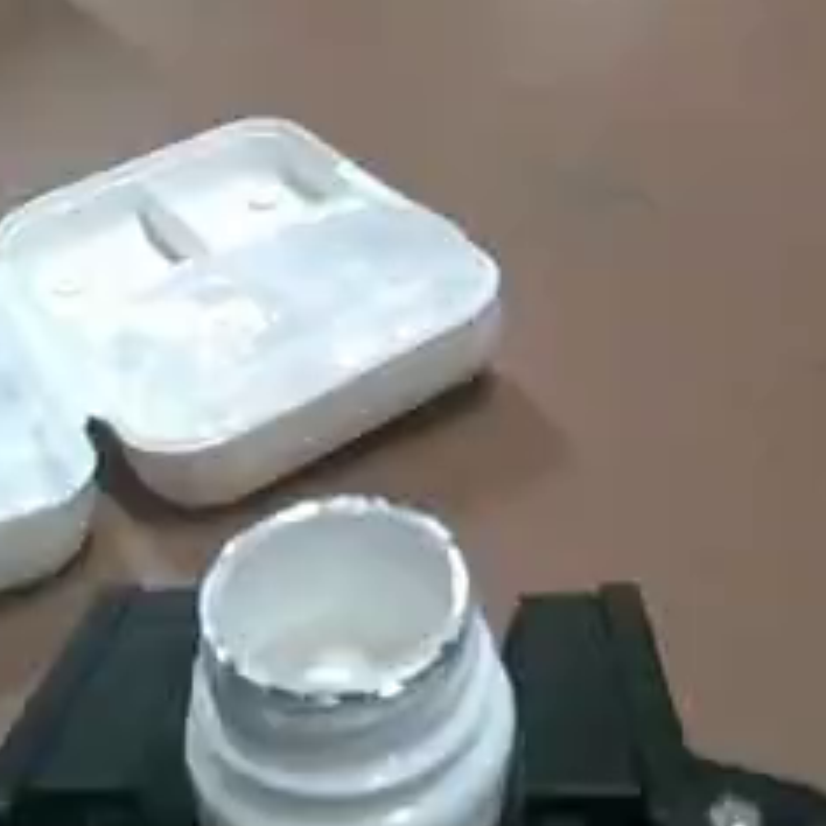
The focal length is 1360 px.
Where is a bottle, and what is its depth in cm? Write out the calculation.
Position in the image: (355, 701)
Opposite edges: (194, 775), (505, 775)
Size in pixels = 505 − 194 = 311 px
Actual size ≈ 2.7 cm
Distance from the camera = focal length × actual size / size in pixels = 1360 × 2.7 / 311 = 11.8 cm
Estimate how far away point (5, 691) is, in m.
0.196
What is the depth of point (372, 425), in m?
0.239
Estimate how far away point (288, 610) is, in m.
0.122
